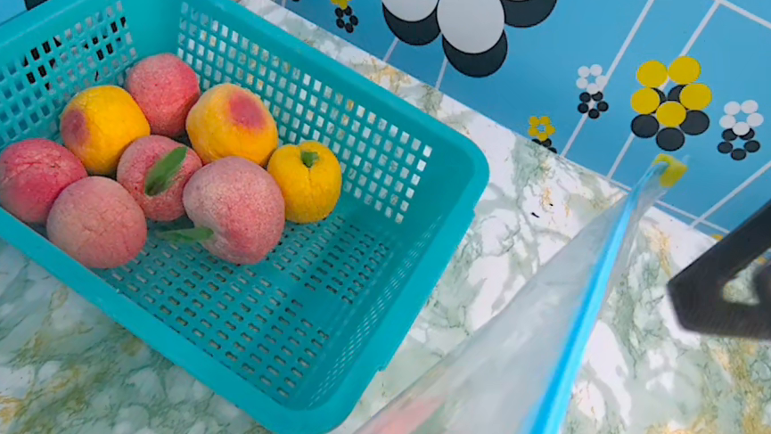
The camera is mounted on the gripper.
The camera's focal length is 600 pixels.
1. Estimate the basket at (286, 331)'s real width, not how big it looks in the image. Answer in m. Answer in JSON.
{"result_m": 0.362}
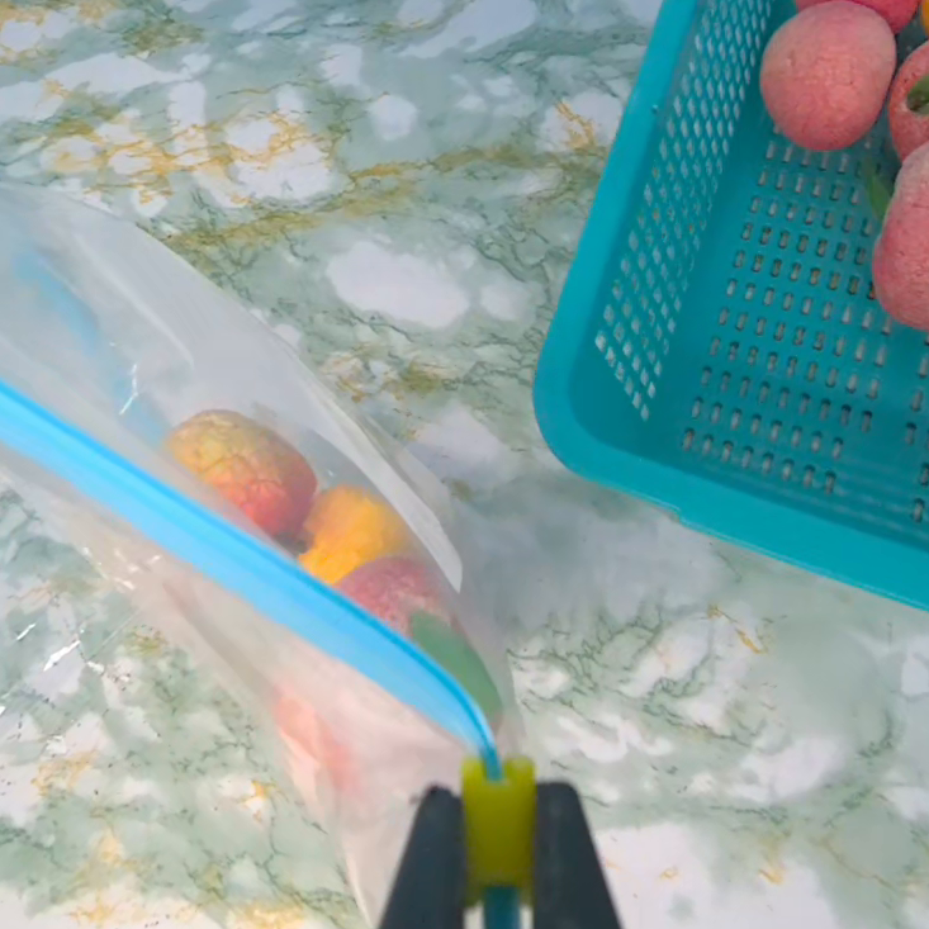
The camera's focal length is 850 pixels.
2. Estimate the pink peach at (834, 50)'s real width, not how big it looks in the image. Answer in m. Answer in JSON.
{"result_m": 0.056}
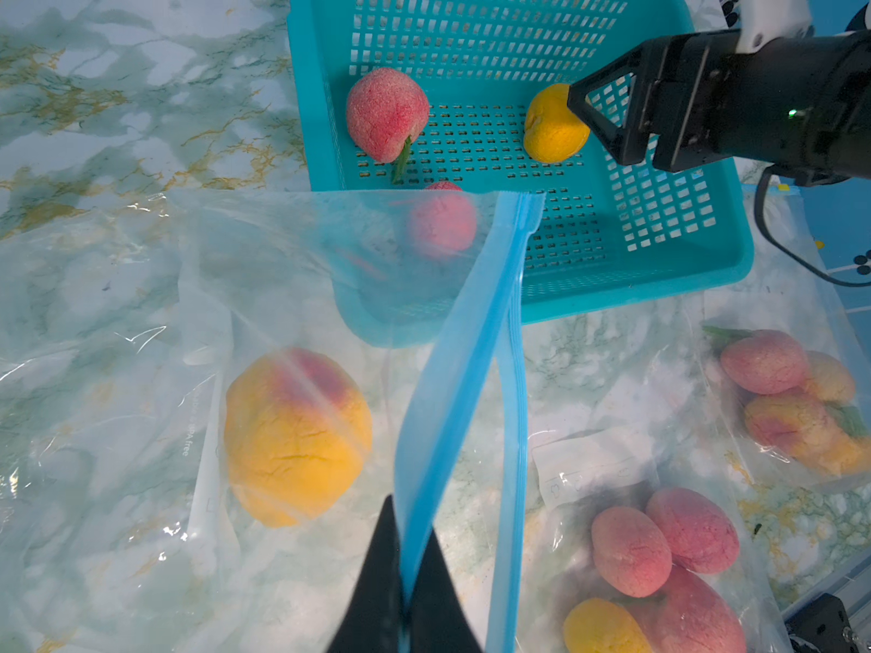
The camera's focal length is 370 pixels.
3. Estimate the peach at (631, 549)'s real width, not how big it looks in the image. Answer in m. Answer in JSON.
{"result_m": 0.061}
